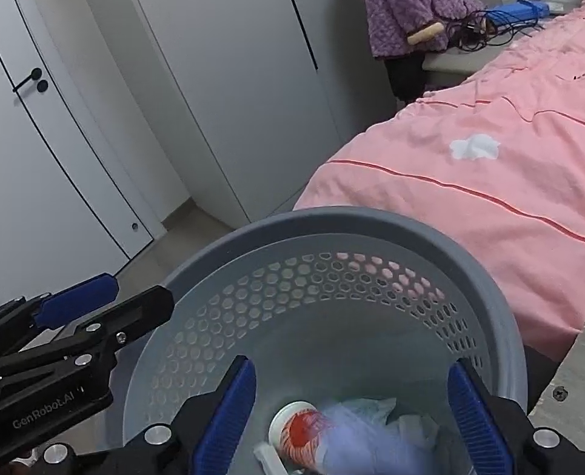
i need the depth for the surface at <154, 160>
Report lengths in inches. around 64 inches
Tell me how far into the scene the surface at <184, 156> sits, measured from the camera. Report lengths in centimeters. around 144 centimeters
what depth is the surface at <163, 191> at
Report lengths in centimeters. around 171 centimeters
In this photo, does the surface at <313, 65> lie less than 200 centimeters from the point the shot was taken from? yes
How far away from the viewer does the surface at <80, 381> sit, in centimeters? around 11 centimeters
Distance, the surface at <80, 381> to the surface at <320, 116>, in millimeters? around 1407 millimeters
